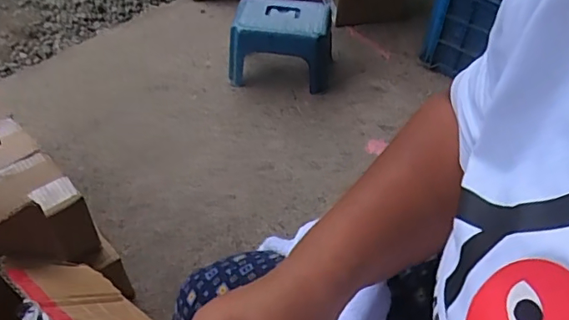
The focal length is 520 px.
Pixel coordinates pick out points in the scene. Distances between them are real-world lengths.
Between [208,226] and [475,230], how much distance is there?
994mm

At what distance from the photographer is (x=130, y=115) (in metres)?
1.390

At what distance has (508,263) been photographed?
0.205 m

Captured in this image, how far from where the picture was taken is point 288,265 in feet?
0.995

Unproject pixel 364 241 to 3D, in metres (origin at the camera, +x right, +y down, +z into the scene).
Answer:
(0.048, 0.049, 0.313)

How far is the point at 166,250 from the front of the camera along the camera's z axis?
113.9cm

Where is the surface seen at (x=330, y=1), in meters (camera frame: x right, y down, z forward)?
(0.144, -0.495, 1.613)

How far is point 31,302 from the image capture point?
479mm

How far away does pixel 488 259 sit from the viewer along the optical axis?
0.214 meters

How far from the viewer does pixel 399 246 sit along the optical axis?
0.333 meters

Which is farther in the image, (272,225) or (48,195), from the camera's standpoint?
(272,225)

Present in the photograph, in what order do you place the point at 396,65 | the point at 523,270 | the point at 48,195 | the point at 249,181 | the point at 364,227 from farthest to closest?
1. the point at 396,65
2. the point at 249,181
3. the point at 48,195
4. the point at 364,227
5. the point at 523,270

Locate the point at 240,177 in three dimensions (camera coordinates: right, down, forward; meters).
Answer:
(-0.108, 0.043, 1.279)

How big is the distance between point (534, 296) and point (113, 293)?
1.624ft

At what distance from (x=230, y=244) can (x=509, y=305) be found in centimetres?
98.2

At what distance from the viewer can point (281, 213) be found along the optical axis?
1.209m

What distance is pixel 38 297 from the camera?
494mm

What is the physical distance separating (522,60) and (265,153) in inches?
44.25

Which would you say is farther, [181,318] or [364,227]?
[181,318]

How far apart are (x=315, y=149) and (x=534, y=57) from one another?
1122 mm

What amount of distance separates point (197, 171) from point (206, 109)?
23.7cm

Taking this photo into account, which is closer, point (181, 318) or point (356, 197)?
point (356, 197)

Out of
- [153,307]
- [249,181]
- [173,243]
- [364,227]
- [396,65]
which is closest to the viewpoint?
[364,227]
